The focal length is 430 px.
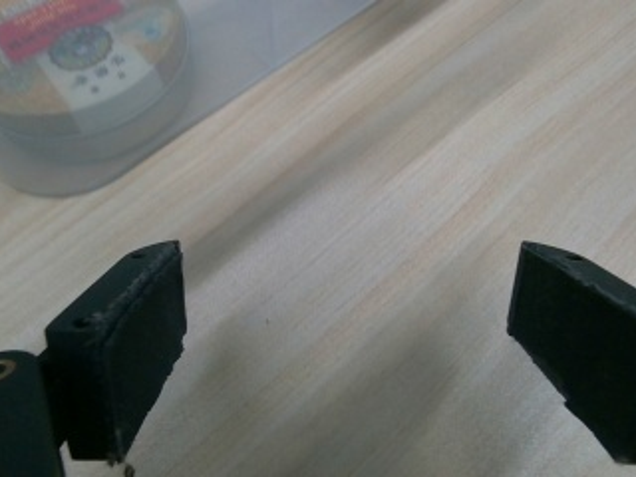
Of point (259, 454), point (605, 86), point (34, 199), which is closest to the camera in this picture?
point (259, 454)

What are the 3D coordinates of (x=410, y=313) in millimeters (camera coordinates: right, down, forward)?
(27, 22, 126)

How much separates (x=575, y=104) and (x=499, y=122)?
0.100ft

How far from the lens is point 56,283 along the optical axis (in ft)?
0.415

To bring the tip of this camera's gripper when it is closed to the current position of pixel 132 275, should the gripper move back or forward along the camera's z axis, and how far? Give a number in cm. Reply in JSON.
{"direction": "back", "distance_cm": 3.6}

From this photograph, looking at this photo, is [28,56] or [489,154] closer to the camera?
[28,56]

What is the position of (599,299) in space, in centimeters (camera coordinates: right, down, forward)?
(4.7, 1.0, 7.3)

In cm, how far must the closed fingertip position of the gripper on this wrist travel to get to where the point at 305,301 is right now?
2.0

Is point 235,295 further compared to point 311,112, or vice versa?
point 311,112

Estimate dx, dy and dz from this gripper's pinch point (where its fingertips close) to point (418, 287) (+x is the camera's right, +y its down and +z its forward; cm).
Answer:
(2.2, 0.7, 1.6)

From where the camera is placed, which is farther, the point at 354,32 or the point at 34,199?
the point at 354,32

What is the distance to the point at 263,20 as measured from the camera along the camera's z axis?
0.557ft

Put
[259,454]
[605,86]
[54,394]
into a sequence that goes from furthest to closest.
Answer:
[605,86]
[259,454]
[54,394]

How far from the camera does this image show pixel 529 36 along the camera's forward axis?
17.1 centimetres

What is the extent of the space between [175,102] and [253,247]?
0.055 meters

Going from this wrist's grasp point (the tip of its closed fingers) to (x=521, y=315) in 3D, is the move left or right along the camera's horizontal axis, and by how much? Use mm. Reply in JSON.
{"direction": "right", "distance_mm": 36}

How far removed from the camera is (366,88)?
0.158 meters

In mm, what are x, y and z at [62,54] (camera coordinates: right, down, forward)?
(-75, -54, 125)

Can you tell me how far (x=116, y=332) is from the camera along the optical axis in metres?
0.066

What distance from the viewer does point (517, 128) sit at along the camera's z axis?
0.153 m

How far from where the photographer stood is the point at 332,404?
116mm

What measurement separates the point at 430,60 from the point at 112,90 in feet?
0.372

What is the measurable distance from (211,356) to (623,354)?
0.094m

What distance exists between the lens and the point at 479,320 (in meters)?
0.126

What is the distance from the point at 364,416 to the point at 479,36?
0.148 metres

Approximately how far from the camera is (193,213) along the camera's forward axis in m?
0.137

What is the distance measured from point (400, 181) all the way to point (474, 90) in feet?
0.163
